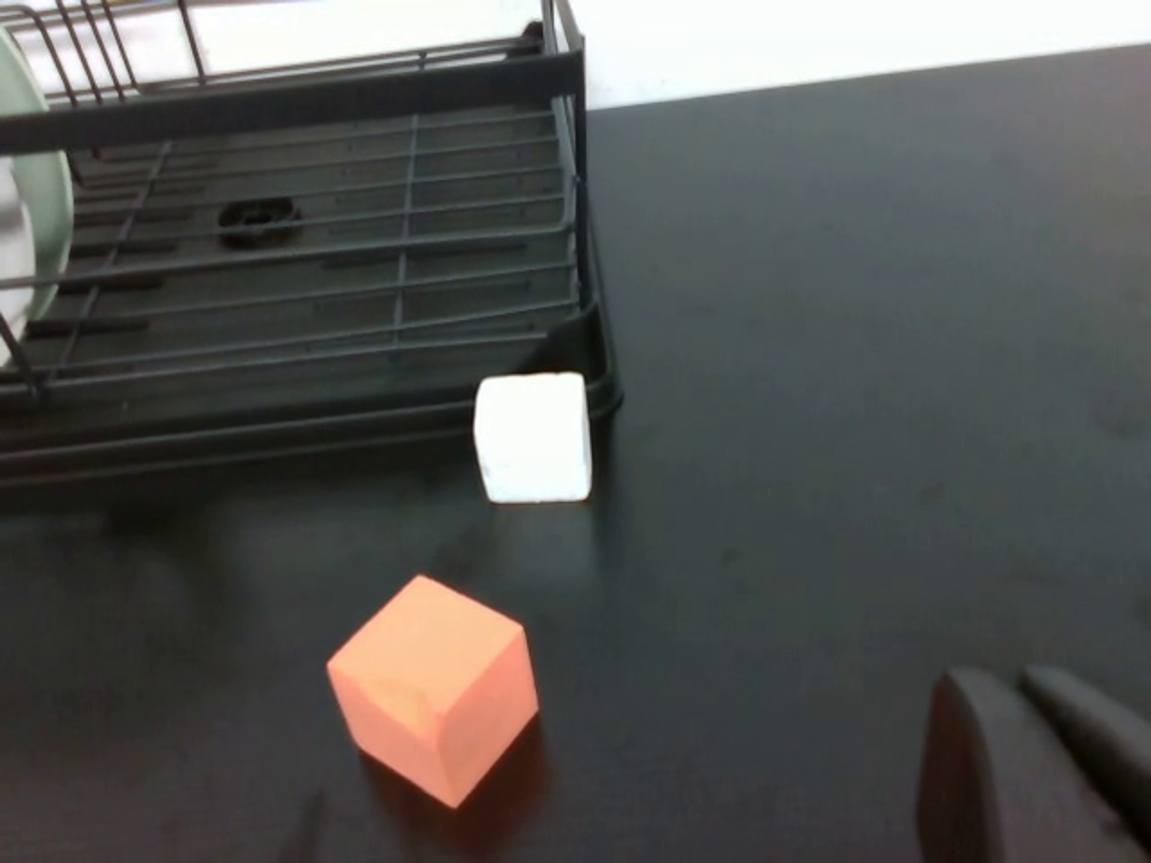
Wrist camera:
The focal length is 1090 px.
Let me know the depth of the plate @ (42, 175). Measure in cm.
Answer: 42.4 centimeters.
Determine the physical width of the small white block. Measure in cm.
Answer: 3.8 centimeters.
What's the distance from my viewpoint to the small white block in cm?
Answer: 36.1 centimeters.
